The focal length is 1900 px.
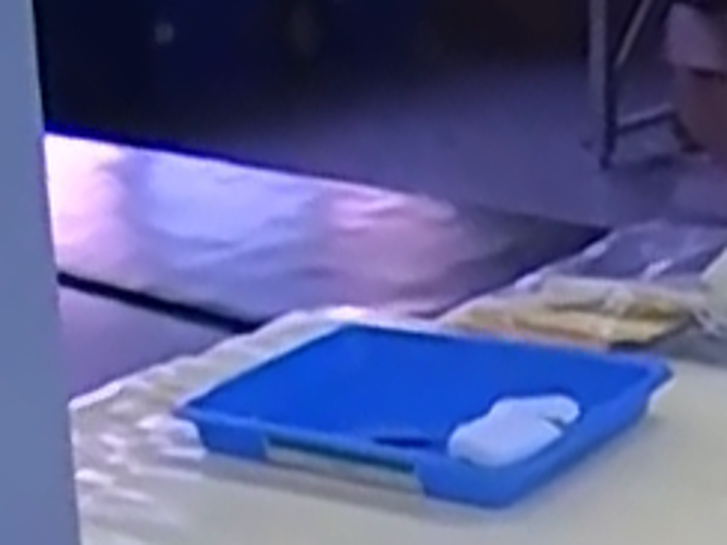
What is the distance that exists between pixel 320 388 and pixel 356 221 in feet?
1.50

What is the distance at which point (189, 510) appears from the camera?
38.64 inches

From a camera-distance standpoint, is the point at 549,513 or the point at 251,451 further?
the point at 251,451

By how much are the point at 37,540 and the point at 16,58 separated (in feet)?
0.39

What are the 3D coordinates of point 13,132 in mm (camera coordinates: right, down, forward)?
(-74, -30, 401)

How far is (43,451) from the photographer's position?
436 mm

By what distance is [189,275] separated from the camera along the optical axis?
1434mm

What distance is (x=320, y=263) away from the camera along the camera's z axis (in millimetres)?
1490

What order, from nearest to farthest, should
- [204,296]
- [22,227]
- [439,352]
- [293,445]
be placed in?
1. [22,227]
2. [293,445]
3. [439,352]
4. [204,296]

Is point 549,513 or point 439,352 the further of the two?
point 439,352

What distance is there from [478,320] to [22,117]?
792 mm

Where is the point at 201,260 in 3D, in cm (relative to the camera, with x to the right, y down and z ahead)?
(-12.5, -0.9, 145.9)

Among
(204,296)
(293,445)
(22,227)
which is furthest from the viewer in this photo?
(204,296)

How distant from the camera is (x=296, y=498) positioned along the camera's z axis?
976 millimetres

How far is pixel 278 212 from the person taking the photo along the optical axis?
1544 millimetres

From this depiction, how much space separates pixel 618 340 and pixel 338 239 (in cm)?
43.2

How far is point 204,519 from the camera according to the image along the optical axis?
3.183 feet

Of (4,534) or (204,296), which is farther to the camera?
(204,296)

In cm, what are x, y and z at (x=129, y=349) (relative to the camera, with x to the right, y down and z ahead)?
(-16.0, 5.3, 129.5)

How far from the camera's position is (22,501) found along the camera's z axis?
0.43 m

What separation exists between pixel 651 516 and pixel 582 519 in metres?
0.03

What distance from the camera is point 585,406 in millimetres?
999

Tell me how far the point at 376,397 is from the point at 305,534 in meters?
0.14
